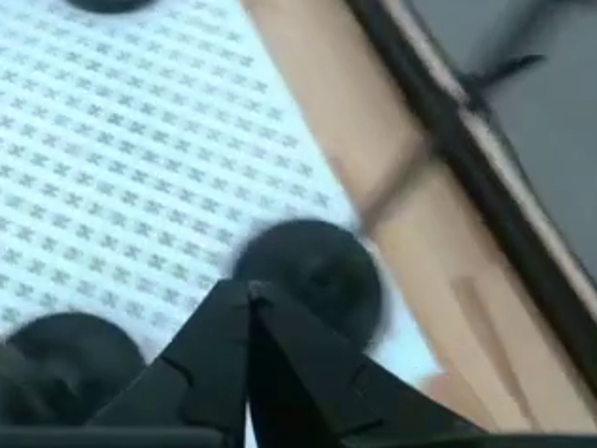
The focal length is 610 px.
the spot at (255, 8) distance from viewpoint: 30.9 centimetres
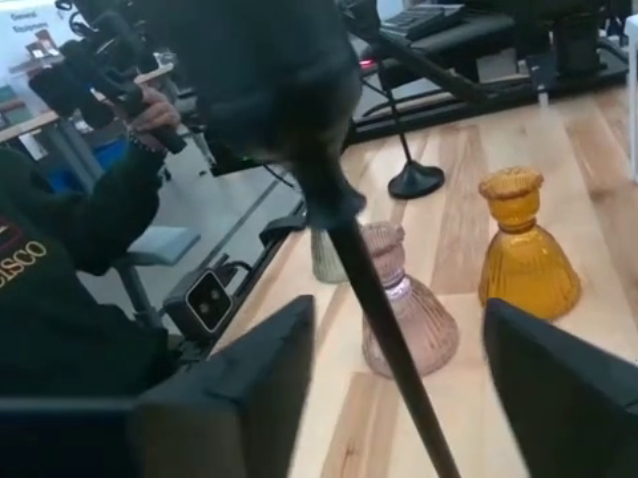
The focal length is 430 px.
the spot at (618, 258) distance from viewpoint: 29.1 centimetres
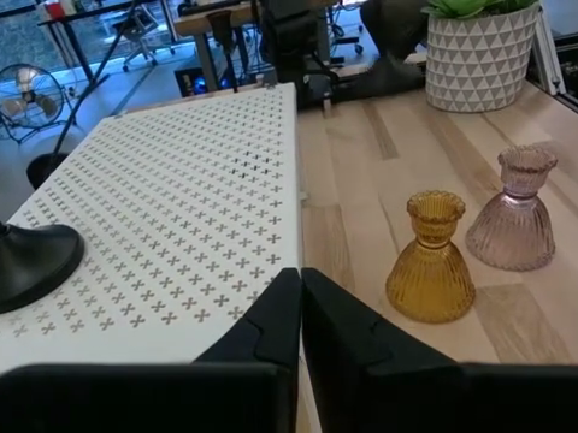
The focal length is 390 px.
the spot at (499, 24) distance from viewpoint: 53.4 centimetres
